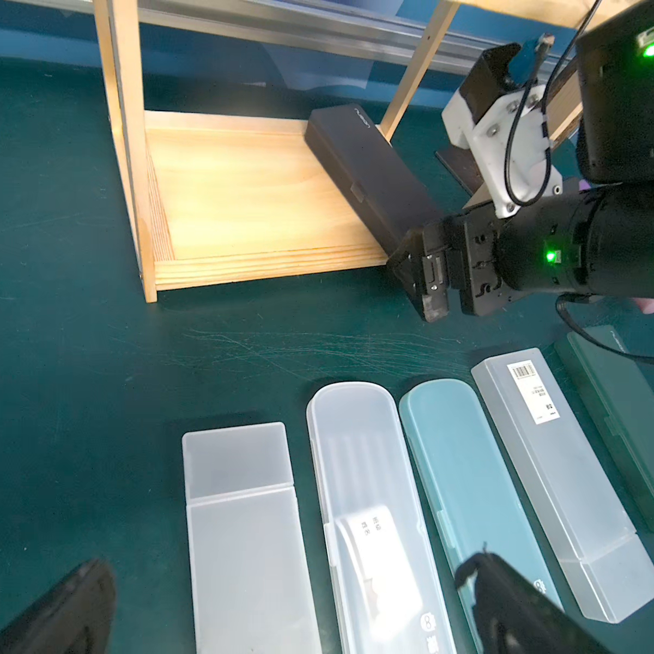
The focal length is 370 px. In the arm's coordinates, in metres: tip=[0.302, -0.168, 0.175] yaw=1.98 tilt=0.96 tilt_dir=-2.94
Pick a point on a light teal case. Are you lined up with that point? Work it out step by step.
Light teal case: at (467, 487)
Going straight down, the gripper lands at: (226, 549)
Gap right in the picture: about 0.188 m
Gap up in the picture: about 0.038 m
Picture right, in the arm's axes = (cos(yaw), sin(yaw)) = (cos(1.98), sin(1.98)) = (-0.398, 0.917)
Picture up, in the arm's axes = (-sin(yaw), cos(yaw)) = (-0.917, -0.398)
Move = gap right * picture right + gap up * picture up = 0.188 * (-0.398, 0.917) + 0.038 * (-0.917, -0.398) = (-0.110, 0.157) m
Target = tip + move = (0.302, -0.168) + (-0.110, 0.157) = (0.192, -0.011) m
Length of the move = sqrt((-0.110)^2 + 0.157^2) = 0.192 m
Lined up (within 0.02 m)? 0.192 >= 0.02, so no
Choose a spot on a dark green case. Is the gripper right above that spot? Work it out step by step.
Dark green case: at (637, 429)
Going straight down, the gripper lands at: (226, 549)
Gap right in the picture: about 0.394 m
Gap up in the picture: about 0.095 m
Picture right, in the arm's axes = (cos(yaw), sin(yaw)) = (cos(1.98), sin(1.98)) = (-0.398, 0.917)
Picture up, in the arm's axes = (-sin(yaw), cos(yaw)) = (-0.917, -0.398)
Move = gap right * picture right + gap up * picture up = 0.394 * (-0.398, 0.917) + 0.095 * (-0.917, -0.398) = (-0.244, 0.323) m
Target = tip + move = (0.302, -0.168) + (-0.244, 0.323) = (0.058, 0.155) m
Length of the move = sqrt((-0.244)^2 + 0.323^2) = 0.405 m
Lined up (within 0.02 m)? 0.405 >= 0.02, so no
